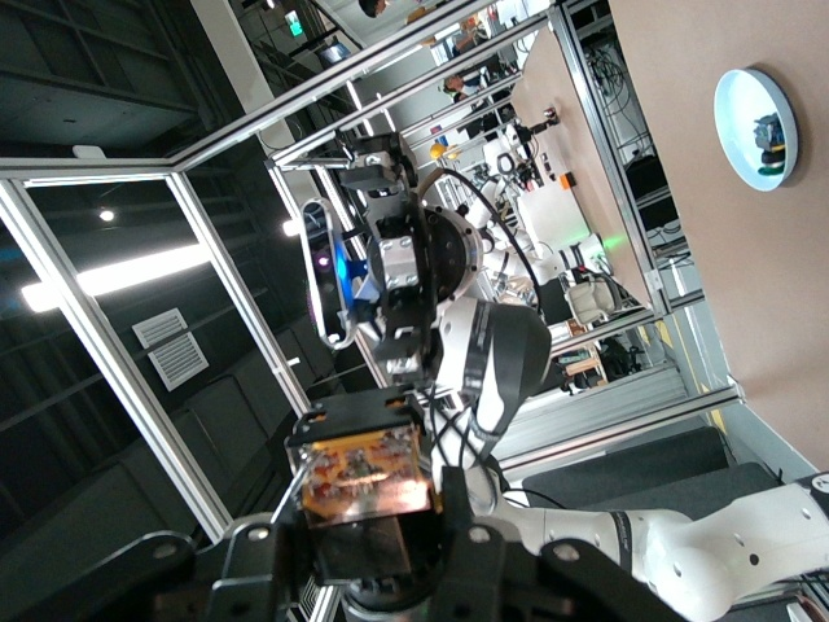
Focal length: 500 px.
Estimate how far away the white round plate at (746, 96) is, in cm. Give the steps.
Actual size ≈ 17.9 cm
Edges: (737, 71), (776, 186)
Apparent size = sqrt((776 - 737)^2 + (186 - 71)^2) = 121 px
Depth = focal length * actual size / apparent size = 500 * 17.9 / 121 = 74.0 cm
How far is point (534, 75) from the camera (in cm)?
255.5
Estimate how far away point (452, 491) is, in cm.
13.8
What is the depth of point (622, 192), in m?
1.919
